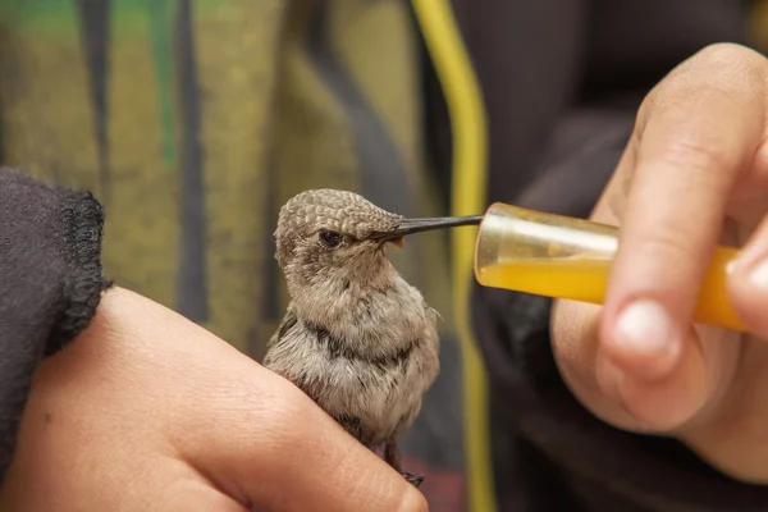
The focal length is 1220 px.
* **the spot at pixel (359, 339) depth estimate:** 0.205 m.
* **more remote of the spot at pixel (519, 327) and the hummingbird:** The spot at pixel (519, 327).
* **camera depth of the spot at pixel (165, 397):** 0.186 m.
* **estimated depth of the spot at pixel (502, 318):** 0.274 m.
* **d(the hummingbird located at (355, 316), the spot at pixel (502, 318)):** 0.076 m.
* **d(the spot at pixel (165, 397), the spot at pixel (359, 339)):** 0.035 m.
